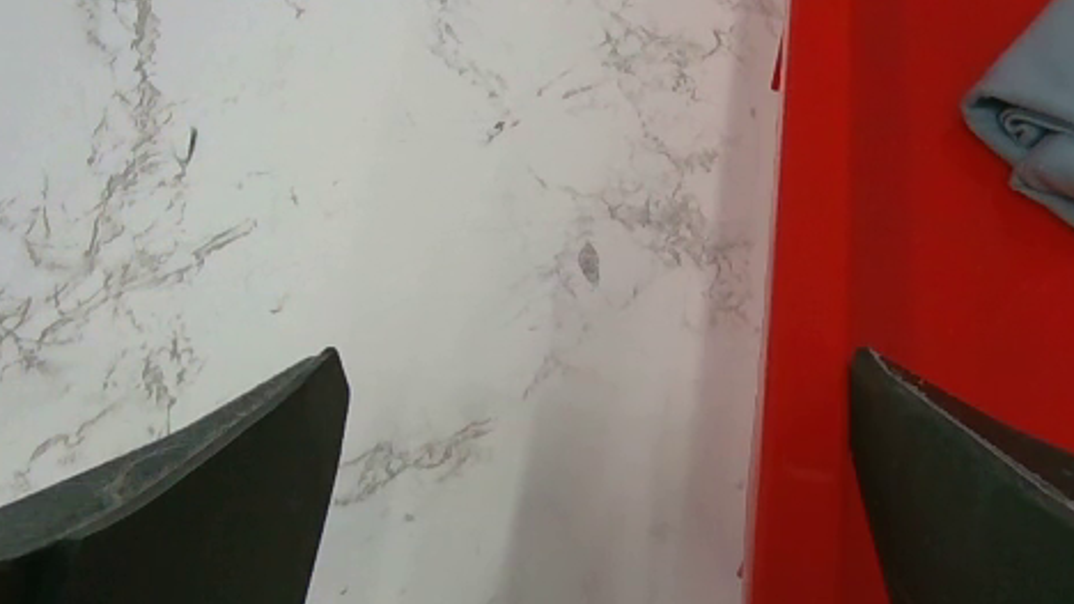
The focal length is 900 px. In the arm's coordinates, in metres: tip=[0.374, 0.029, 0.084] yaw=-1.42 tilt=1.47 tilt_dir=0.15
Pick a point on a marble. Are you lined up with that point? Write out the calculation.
Marble: at (310, 26)
Going straight down, the gripper lands at: (584, 527)
Gap right in the picture ≈ -0.090 m
Gap up in the picture ≈ 0.164 m
Picture right, in the arm's axes = (cos(yaw), sin(yaw)) = (cos(-1.42), sin(-1.42)) = (0.150, -0.989)
Picture up, in the arm's axes = (-sin(yaw), cos(yaw)) = (0.989, 0.150)
Move = gap right * picture right + gap up * picture up = -0.090 * (0.150, -0.989) + 0.164 * (0.989, 0.150) = (0.149, 0.114) m
Target = tip + move = (0.374, 0.029) + (0.149, 0.114) = (0.523, 0.143) m
Length of the move = sqrt(0.149^2 + 0.114^2) = 0.188 m
Lined up (within 0.02 m)? 0.188 >= 0.02, so no
